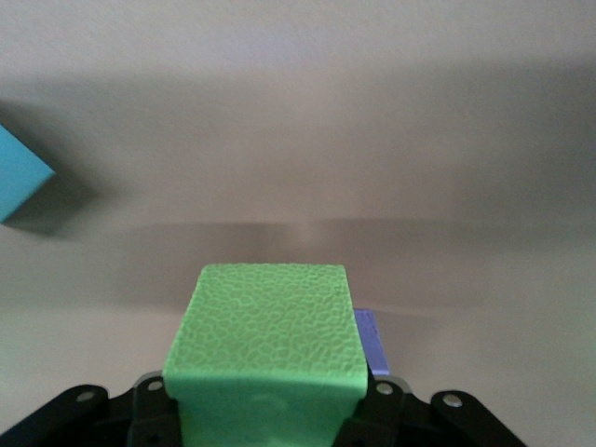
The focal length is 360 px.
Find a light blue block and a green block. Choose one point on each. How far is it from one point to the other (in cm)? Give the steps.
Light blue block: at (23, 172), depth ≈ 18.4 cm
Green block: at (265, 370), depth ≈ 10.7 cm
Gap across the image ≈ 15.0 cm
Depth gap = 18.4 - 10.7 = 7.7 cm
Total distance = √(gap across the image² + depth gap²) = √(15.0² + 7.7²) = 16.9 cm
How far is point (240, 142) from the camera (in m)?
0.191
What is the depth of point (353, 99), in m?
0.180
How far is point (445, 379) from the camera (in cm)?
28.9
